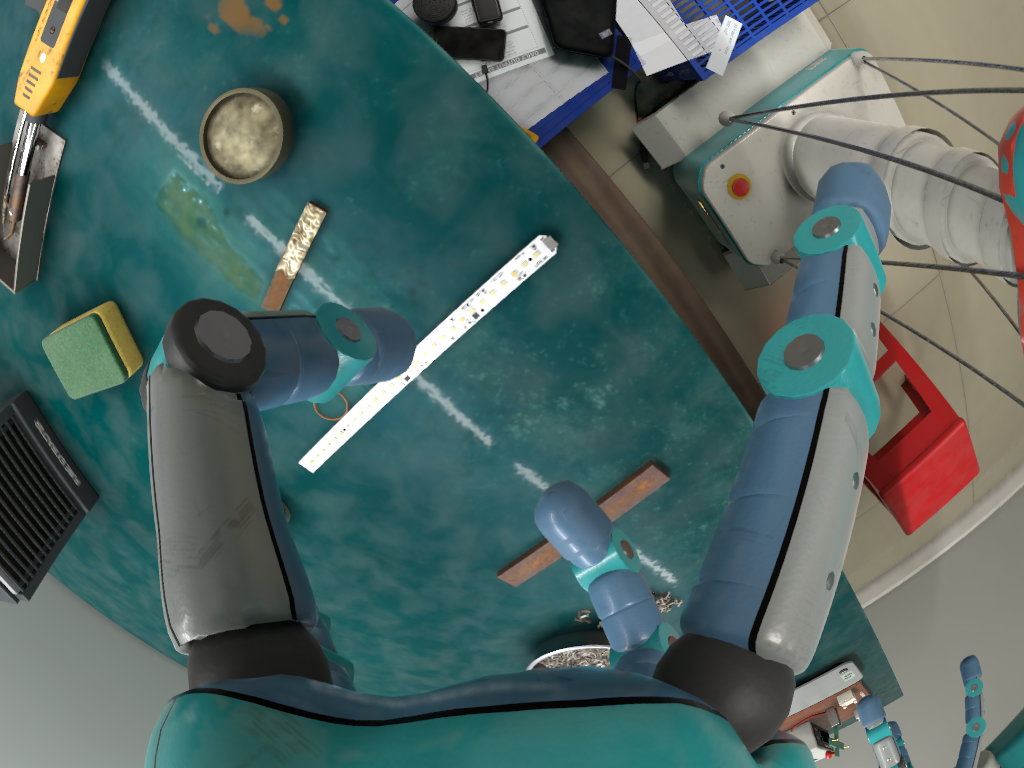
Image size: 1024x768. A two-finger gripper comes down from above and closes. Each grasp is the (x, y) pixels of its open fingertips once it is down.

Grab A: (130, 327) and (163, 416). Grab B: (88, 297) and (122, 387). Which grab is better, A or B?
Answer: B

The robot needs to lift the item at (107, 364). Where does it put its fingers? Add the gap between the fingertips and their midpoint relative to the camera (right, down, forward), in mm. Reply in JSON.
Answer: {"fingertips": [[75, 304], [118, 387]], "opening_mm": 87, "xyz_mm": [-369, -33, 336]}

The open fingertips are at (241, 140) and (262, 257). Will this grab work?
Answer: No

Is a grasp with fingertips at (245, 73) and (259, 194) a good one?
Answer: Yes

